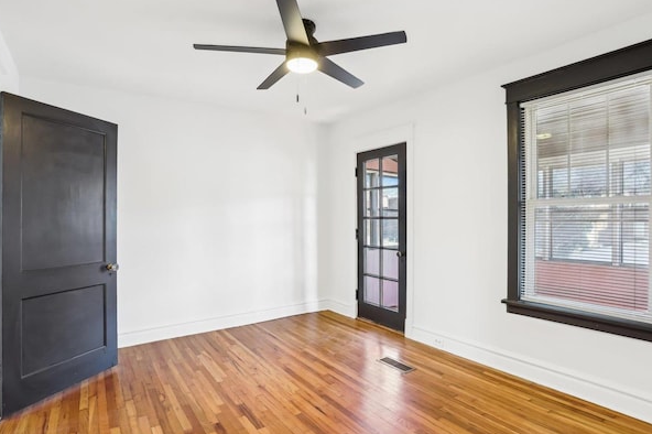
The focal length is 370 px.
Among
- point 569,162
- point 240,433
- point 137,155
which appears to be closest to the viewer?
point 240,433

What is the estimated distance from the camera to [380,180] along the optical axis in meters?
4.63

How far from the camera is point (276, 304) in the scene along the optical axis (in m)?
4.96

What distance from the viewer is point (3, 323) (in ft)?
8.55

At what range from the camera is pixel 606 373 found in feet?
8.45

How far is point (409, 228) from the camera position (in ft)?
13.6

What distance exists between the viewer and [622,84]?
2.55m

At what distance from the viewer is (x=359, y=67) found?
3334 millimetres

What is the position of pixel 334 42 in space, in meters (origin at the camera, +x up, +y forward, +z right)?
(1.08, 2.30, 0.05)

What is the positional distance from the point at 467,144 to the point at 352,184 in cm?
181

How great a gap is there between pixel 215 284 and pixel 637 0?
14.9 ft

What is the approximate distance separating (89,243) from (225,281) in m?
1.67

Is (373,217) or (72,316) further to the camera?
(373,217)

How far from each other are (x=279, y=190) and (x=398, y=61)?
2.43 meters

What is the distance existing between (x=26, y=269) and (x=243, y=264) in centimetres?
228

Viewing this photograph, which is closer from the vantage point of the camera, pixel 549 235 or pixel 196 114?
pixel 549 235

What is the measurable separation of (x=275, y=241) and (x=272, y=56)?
8.26ft

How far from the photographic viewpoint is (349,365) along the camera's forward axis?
3.36 metres

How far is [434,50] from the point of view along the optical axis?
297 cm

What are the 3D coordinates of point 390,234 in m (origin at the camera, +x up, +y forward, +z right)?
(-0.21, 4.50, 0.79)

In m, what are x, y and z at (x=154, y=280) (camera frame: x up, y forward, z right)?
(-0.70, 4.10, -1.88)

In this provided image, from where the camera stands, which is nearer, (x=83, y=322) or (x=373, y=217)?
(x=83, y=322)

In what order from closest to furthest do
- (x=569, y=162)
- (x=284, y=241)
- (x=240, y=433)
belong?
(x=240, y=433) → (x=569, y=162) → (x=284, y=241)
